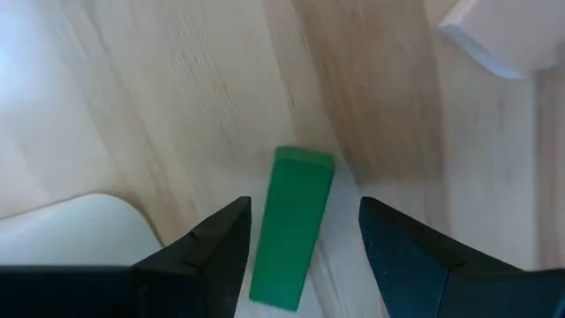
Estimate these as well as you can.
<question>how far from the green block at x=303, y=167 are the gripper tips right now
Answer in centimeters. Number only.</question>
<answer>1.7</answer>
